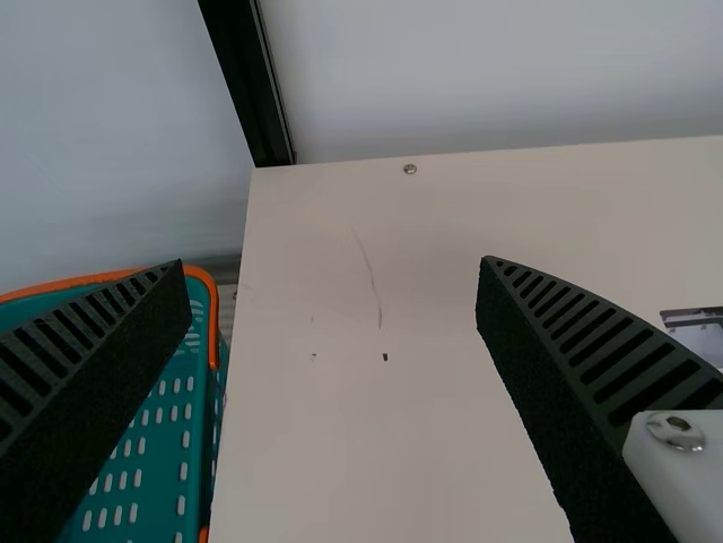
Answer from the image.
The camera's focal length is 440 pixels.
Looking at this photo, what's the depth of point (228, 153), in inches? Roughly 20.4 inches from the viewpoint.
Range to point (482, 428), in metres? Close to 0.324 metres.
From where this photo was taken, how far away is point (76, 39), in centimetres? I'd say 39.7 centimetres.
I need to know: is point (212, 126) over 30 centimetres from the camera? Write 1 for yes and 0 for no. 1
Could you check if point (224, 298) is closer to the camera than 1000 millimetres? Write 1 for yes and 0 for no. 1
